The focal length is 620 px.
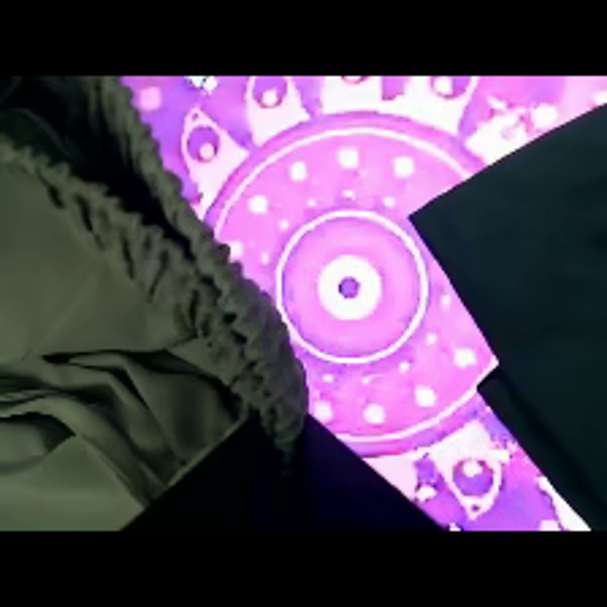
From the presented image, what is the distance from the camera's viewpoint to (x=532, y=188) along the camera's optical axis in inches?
9.21

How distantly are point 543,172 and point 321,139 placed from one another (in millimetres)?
88

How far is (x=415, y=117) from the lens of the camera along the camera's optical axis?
0.821 feet

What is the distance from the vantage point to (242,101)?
0.888 ft

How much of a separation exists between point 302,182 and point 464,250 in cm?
7.4

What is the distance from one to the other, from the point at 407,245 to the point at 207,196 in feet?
0.301

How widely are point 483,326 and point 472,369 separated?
0.061ft

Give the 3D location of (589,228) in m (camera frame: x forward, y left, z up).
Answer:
(0.230, -0.120, 0.040)

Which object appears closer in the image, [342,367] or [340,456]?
[340,456]

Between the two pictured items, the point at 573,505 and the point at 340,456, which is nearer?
the point at 340,456

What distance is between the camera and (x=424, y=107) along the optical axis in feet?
0.816

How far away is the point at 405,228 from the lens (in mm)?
255

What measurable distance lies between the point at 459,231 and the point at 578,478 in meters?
0.106

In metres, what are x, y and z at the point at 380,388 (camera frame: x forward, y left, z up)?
(0.265, -0.050, -0.022)

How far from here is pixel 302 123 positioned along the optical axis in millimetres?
264

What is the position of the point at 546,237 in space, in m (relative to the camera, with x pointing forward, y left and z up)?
(0.235, -0.106, 0.038)

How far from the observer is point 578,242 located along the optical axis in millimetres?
231

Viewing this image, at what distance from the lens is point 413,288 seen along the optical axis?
25.7 cm

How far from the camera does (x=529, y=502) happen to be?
0.251 m

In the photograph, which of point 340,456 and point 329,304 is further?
point 329,304

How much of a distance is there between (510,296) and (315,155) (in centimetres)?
9.9
